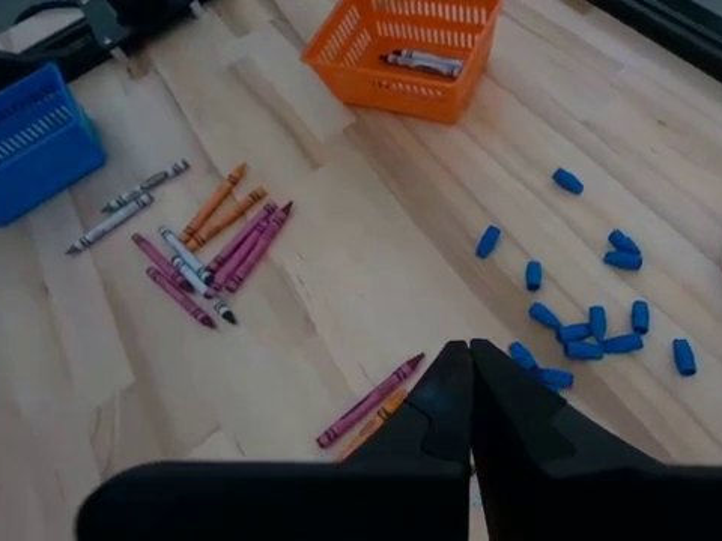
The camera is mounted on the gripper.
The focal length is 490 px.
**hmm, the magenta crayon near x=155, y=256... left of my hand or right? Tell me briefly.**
The answer is left.

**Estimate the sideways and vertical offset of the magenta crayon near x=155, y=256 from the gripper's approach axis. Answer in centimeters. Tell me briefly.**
Move 24.1 cm left and 8.0 cm down.

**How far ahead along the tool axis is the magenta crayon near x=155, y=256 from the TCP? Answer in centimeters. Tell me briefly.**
Still 30.7 cm.

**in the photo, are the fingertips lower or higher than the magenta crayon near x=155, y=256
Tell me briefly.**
The fingertips are lower in the photo.

